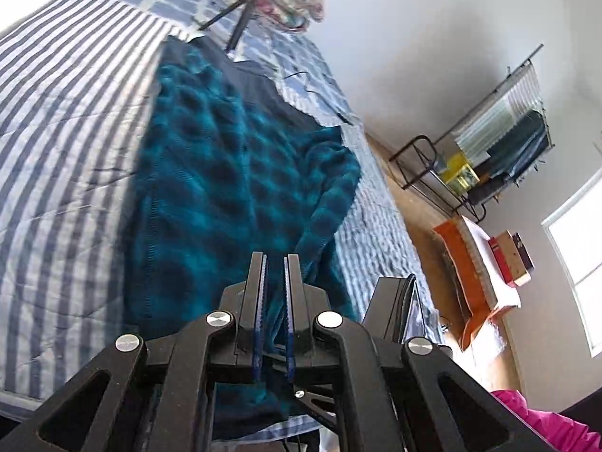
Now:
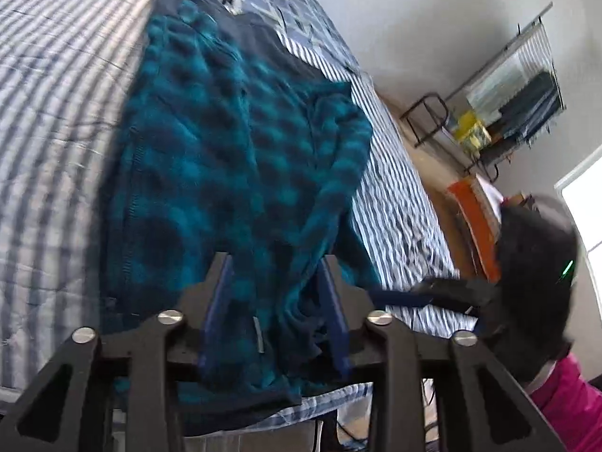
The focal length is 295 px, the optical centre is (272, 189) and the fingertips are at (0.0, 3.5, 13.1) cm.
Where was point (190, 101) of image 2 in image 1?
[198, 154]
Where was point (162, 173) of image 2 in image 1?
[175, 221]
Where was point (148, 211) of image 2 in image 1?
[164, 255]
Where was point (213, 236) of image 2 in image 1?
[219, 279]
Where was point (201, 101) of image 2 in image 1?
[208, 154]
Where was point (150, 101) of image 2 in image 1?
[163, 153]
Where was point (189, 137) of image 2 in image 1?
[197, 189]
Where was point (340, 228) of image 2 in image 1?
[319, 272]
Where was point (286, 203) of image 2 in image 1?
[279, 250]
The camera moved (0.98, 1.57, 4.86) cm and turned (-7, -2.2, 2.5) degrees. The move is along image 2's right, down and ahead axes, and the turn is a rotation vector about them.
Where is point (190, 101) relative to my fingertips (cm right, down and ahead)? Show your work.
Same point in image 1: (198, 154)
Lens distortion: too large to triangulate
Depth by eye ≈ 31.0 cm
Right of the camera ≈ -9.2 cm
Down from the camera ≈ -9.8 cm
Offset = (right, down, depth) - fingertips = (-9.2, -9.8, 31.0) - (0.0, 3.5, 13.1) = (-9.2, -13.3, 17.9) cm
Between the fingers? no
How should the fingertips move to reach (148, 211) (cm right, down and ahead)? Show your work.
Same point in image 1: (164, 255)
Lens distortion: small
Without the rotation = (164, 255) rotated by (7, 2.2, -2.5) degrees = (181, 222)
Shift in x = 181 - 148 = 33 px
Pixels from centre = 181 - 272 = -91 px
Depth = (focal length * move right - pixels from centre * move ahead) / shift = (295 * 0.98 - (-91) * 4.86) / 33 = (289.1 - (-442.26)) / 33 = 731.36 / 33 = 22.2 cm
Right of the camera ≈ -10.0 cm
Down from the camera ≈ 1.8 cm
Offset = (right, down, depth) - fingertips = (-10.0, 1.8, 22.2) - (0.0, 3.5, 13.1) = (-10.0, -1.7, 9.1) cm
Between the fingers? no
